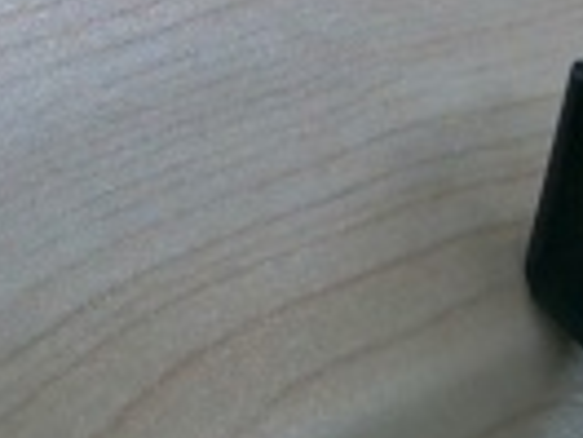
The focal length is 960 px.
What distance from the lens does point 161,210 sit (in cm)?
10.2

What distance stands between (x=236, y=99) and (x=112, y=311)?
28 mm

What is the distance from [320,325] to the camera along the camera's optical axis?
103 mm

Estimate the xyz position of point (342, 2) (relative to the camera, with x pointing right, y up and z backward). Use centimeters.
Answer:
(0.6, 2.5, -11.6)

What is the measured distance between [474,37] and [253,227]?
36 millimetres

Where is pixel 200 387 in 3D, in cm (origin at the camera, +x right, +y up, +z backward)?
(-0.9, -1.7, -9.8)

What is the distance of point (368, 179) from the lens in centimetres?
10.9

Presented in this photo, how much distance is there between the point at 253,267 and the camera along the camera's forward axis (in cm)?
10.3

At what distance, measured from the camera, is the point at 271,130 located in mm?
109

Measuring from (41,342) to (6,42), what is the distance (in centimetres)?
3.4

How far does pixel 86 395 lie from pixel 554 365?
0.047 metres

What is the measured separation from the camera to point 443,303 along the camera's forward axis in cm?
10.7

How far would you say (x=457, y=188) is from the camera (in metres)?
0.112

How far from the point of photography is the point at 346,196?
0.108 m

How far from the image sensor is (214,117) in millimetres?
107

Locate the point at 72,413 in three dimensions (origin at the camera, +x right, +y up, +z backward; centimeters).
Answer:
(-2.1, -1.9, -9.4)
